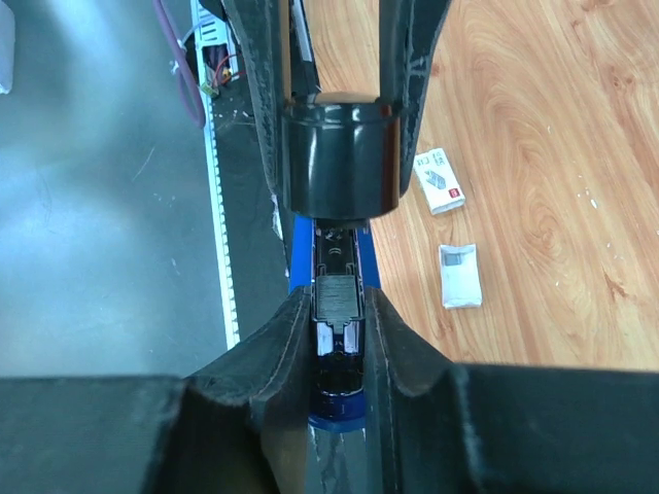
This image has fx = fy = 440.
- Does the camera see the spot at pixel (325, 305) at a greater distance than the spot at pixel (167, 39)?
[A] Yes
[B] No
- [B]
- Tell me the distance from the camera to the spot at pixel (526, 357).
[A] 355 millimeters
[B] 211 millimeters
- [A]
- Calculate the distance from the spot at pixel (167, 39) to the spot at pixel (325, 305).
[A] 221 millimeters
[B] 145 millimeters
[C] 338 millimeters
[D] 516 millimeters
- [D]
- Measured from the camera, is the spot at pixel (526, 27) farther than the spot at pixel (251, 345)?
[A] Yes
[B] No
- [A]
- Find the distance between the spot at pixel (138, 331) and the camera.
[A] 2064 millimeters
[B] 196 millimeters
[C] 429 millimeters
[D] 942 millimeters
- [C]
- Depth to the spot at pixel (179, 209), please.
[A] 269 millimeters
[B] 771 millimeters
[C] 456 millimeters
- [C]
